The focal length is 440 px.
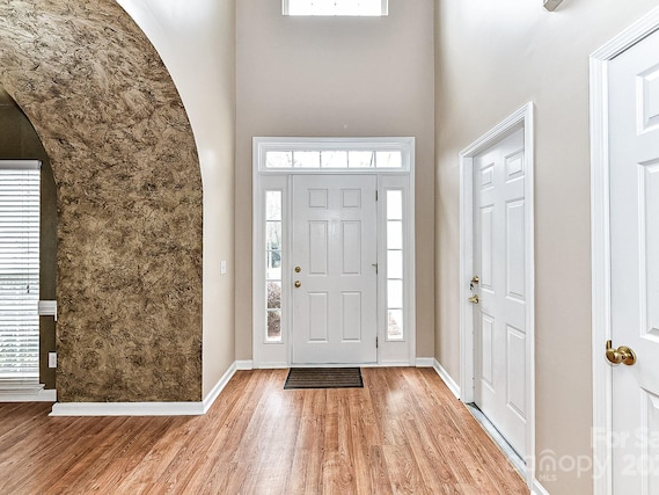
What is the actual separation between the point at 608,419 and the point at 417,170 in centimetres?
311

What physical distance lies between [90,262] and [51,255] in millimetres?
520

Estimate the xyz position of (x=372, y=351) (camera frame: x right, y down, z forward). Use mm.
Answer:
(431, 1043, 4394)

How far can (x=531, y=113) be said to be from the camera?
216 cm

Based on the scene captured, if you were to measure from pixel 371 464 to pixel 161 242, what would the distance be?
2055mm

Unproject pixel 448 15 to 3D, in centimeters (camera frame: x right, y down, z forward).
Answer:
(105, -204, 384)

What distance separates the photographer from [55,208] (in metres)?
3.43

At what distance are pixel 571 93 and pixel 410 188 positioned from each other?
8.50 ft

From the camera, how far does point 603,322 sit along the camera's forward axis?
5.27 ft

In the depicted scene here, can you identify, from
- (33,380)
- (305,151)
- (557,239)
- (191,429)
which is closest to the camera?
(557,239)

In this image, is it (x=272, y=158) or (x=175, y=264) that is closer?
(x=175, y=264)

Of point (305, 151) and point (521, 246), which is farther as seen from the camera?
point (305, 151)

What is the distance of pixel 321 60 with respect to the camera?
14.4 feet

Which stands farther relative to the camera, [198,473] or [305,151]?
[305,151]

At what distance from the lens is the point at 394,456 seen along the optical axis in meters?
2.53

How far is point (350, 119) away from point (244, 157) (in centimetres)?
111

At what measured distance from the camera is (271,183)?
439 centimetres

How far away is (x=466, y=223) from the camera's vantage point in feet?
11.0

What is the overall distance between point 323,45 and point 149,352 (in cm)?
325

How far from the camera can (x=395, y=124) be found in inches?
172

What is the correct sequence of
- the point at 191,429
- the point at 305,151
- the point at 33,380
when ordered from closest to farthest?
the point at 191,429 < the point at 33,380 < the point at 305,151

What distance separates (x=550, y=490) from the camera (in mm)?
1987

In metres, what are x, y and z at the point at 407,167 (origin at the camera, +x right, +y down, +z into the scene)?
(0.78, -0.80, 4.39)
